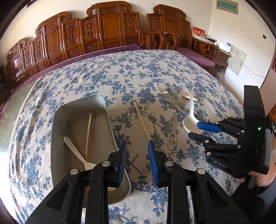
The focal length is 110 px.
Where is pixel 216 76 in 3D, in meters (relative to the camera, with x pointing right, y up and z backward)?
(1.261, 0.658, -1.259)

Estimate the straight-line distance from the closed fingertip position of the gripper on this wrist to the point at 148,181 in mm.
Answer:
87

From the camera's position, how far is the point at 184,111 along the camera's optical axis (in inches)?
10.37

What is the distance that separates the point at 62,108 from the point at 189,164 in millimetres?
298

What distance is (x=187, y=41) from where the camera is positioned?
45.31 inches

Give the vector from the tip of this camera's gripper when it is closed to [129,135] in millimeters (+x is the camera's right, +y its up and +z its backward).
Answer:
(-17, -4, -89)

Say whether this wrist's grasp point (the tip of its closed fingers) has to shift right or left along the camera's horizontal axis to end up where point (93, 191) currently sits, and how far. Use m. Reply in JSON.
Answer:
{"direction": "left", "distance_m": 0.027}

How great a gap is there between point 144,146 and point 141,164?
0.039 m

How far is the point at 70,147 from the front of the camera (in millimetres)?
184

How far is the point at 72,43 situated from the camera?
81.6 cm

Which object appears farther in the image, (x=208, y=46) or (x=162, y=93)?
(x=208, y=46)

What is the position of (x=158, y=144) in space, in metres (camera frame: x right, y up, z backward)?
(0.043, -0.055, -0.208)

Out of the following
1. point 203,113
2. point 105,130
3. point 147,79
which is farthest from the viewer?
point 147,79

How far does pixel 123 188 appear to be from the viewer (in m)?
0.153

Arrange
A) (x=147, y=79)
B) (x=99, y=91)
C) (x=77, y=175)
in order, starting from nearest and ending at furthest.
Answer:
(x=77, y=175), (x=99, y=91), (x=147, y=79)

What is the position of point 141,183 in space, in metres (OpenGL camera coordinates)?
(0.006, -0.115, -0.159)

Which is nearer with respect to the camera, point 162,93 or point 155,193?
point 155,193

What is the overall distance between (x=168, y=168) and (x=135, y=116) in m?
0.189

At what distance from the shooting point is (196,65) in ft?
1.643

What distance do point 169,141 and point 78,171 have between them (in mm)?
182

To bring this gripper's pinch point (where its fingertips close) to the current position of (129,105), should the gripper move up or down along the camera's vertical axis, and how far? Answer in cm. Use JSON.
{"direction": "up", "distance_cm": 6.5}

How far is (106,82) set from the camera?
33.6cm

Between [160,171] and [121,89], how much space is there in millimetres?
282

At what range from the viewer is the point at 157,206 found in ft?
0.430

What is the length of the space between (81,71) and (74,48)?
876 mm

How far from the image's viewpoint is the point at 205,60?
0.864 m

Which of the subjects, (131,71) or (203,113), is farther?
(131,71)
